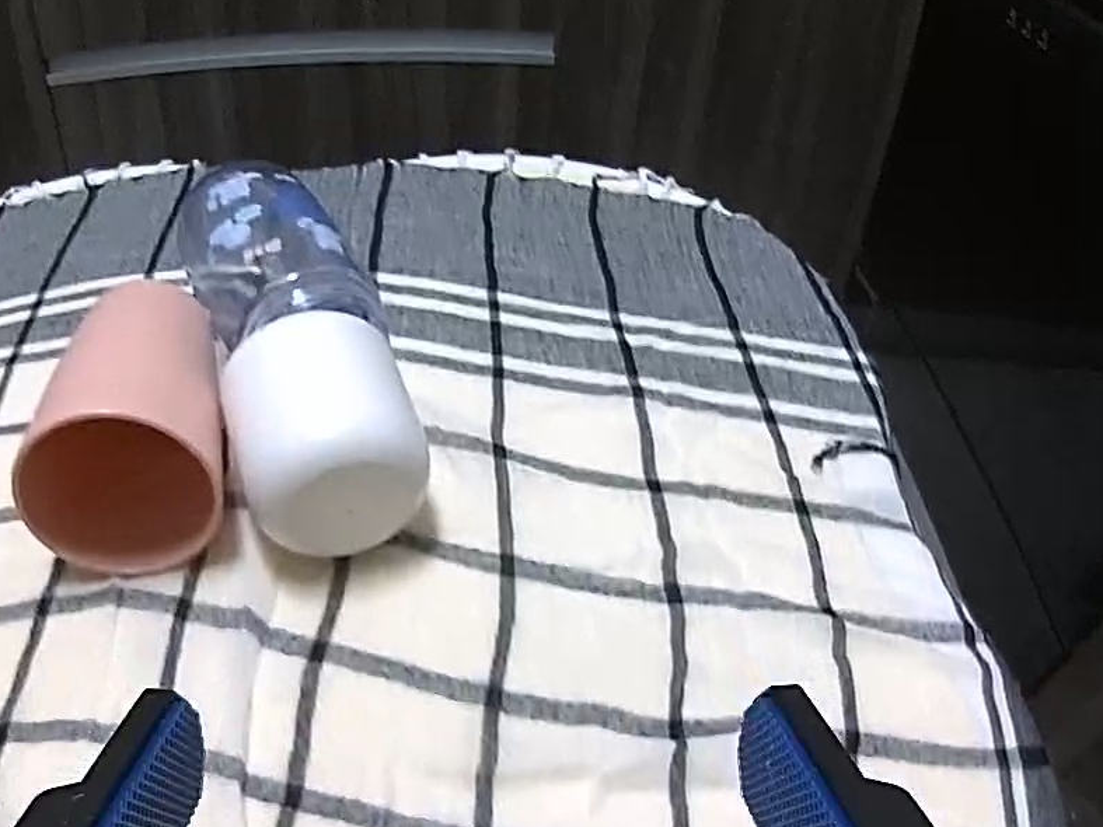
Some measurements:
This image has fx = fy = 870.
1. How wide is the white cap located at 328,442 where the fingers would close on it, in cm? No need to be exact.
6 centimetres.
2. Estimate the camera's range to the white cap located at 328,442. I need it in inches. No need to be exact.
11 inches.
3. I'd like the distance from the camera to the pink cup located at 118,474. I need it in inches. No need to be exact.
12 inches.
